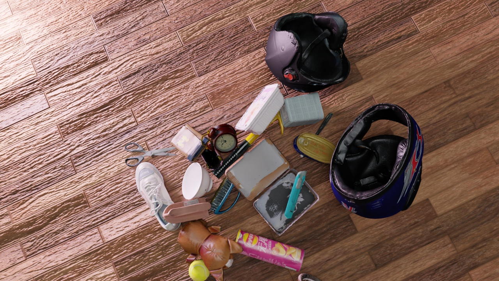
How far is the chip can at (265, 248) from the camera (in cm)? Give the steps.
Edges: (235, 239), (303, 261)
True size across the view ≈ 21.8 cm
Size in pixels = √((303 - 235)² + (261 - 239)²) = 71 px
Focal length ≈ 360 px
Depth = focal length × true size / size in pixels = 360 × 21.8 / 71 = 110.5 cm
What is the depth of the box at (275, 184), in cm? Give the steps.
Edges: (245, 153), (300, 217)
True size across the view ≈ 26.1 cm
Size in pixels = √((300 - 245)² + (217 - 153)²) = 84 px
Depth = focal length × true size / size in pixels = 360 × 26.1 / 84 = 111.9 cm
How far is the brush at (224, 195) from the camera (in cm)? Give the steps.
Edges: (233, 183), (215, 214)
True size across the view ≈ 11.3 cm
Size in pixels = √((233 - 215)² + (214 - 183)²) = 36 px
Depth = focal length × true size / size in pixels = 360 × 11.3 / 36 = 113.0 cm
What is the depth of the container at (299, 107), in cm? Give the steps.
Edges: (280, 115), (321, 106)
True size across the view ≈ 13.4 cm
Size in pixels = √((321 - 280)² + (115 - 106)²) = 42 px
Depth = focal length × true size / size in pixels = 360 × 13.4 / 42 = 114.9 cm
